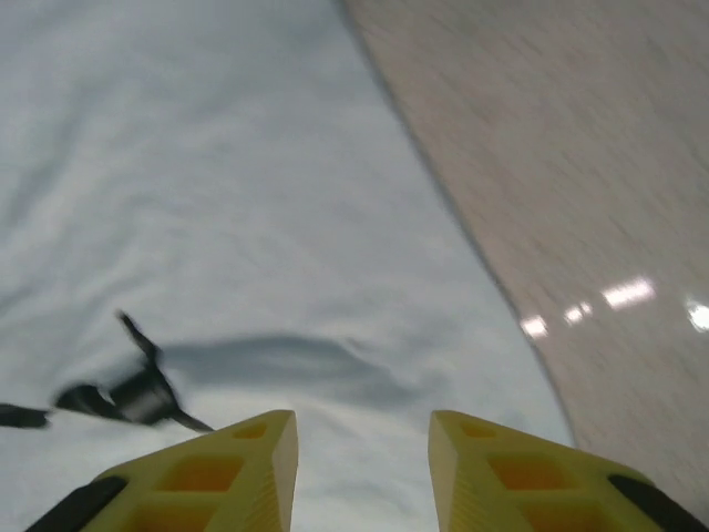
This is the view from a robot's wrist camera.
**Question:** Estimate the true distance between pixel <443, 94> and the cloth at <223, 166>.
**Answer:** 11.5 centimetres

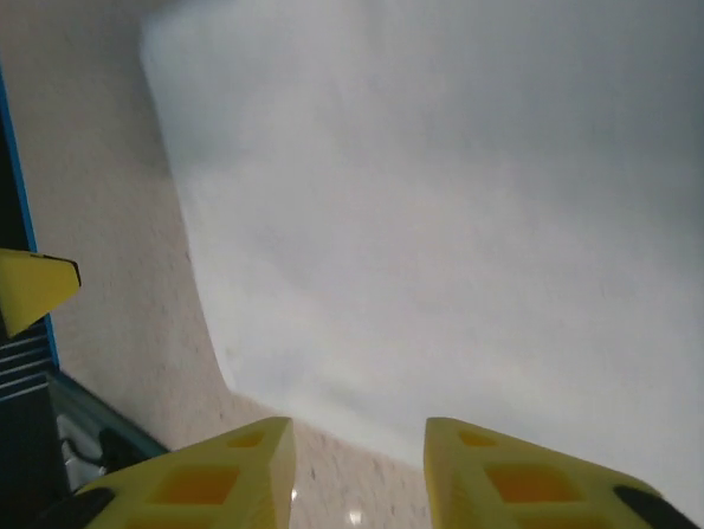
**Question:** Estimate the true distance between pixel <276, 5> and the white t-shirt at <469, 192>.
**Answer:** 14.0 centimetres

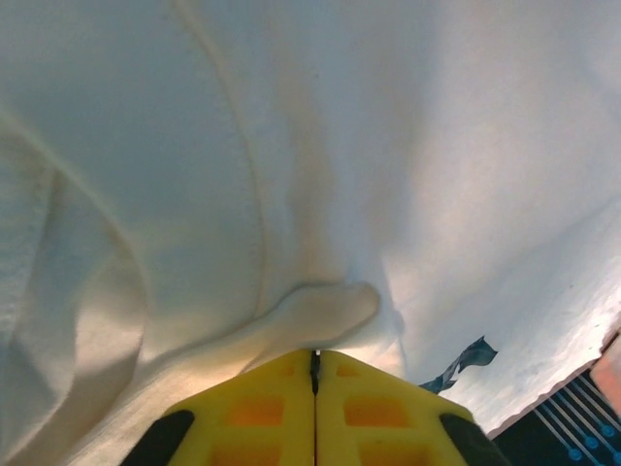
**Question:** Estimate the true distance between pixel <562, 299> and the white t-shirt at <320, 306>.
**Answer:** 21.0 centimetres

